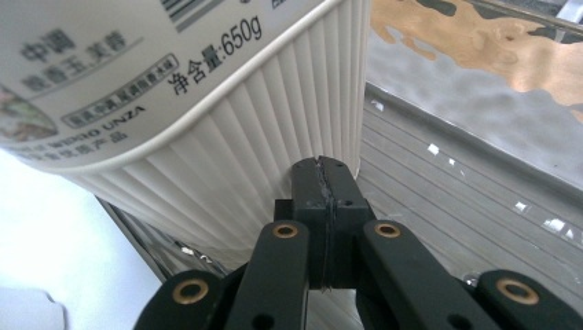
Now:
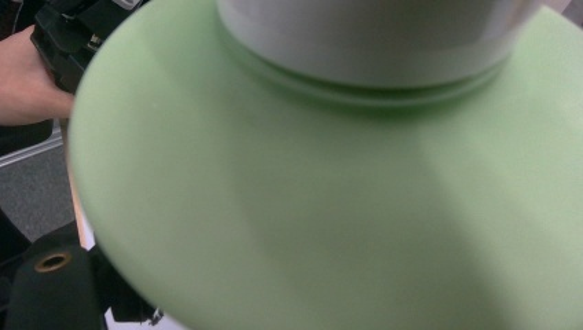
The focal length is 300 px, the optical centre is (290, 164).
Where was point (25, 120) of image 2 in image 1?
out of view
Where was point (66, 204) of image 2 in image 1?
out of view
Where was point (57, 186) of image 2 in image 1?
out of view
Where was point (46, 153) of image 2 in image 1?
out of view
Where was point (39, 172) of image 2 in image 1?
out of view
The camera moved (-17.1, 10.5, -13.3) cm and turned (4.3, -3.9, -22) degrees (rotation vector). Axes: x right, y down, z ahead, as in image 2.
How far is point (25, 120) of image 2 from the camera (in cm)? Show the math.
In image 1: out of view, so can't triangulate
Depth by eye: about 24.4 cm
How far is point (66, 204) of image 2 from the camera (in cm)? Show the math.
In image 1: out of view, so can't triangulate
Depth by eye: about 104.2 cm
